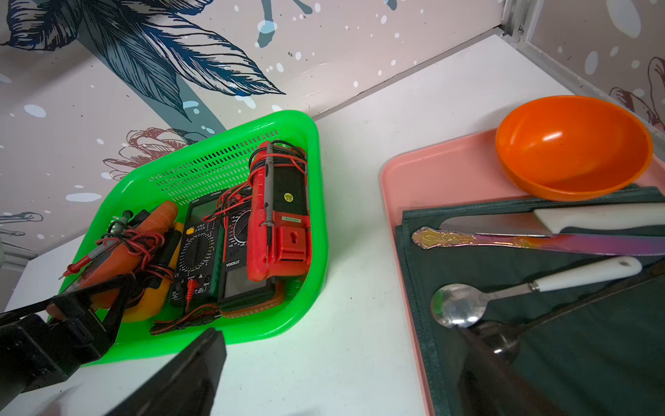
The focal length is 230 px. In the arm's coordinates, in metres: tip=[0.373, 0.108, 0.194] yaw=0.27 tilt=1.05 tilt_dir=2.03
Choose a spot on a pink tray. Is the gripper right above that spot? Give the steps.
Pink tray: at (431, 172)
Going straight down, the gripper lands at: (389, 352)
Gap right in the image ≈ 0.081 m
Gap up in the image ≈ 0.198 m
Image right, in the arm's axes = (cos(yaw), sin(yaw)) = (cos(0.27), sin(0.27)) = (0.964, 0.267)
Image up, in the arm's axes = (-sin(yaw), cos(yaw)) = (-0.267, 0.964)
Move = gap right × image right + gap up × image up = 0.081 × (0.964, 0.267) + 0.198 × (-0.267, 0.964) = (0.025, 0.212) m
Goal = tip + move = (0.373, 0.108) + (0.025, 0.212) = (0.398, 0.320) m
Length of the move = √(0.025² + 0.212²) = 0.213 m
Lined up (within 0.02 m)? 0.213 ≥ 0.02, so no
